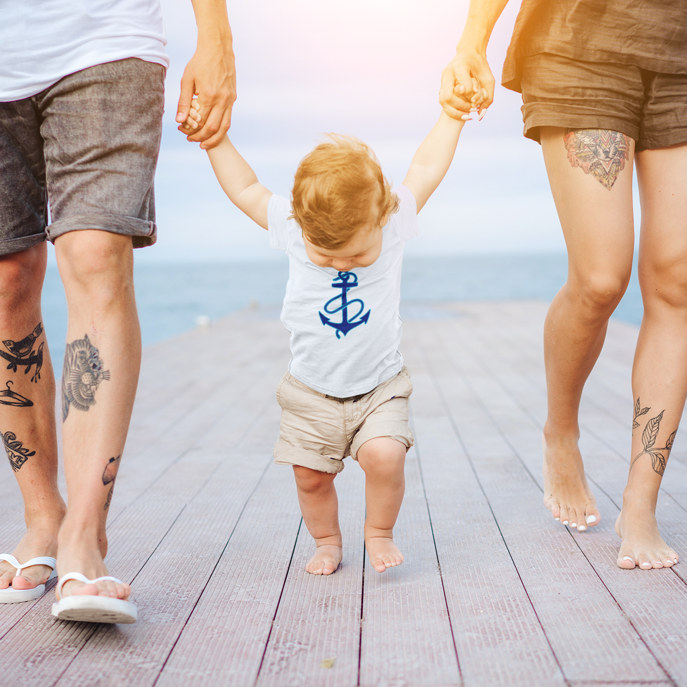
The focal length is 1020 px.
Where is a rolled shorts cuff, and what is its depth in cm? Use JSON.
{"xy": [571, 120], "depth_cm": 175.7}
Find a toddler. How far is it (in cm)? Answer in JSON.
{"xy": [343, 324], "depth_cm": 167.0}
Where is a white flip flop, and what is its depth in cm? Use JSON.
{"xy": [92, 604], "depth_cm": 141.0}
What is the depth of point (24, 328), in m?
1.707
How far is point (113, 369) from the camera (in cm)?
156.2
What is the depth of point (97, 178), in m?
1.561
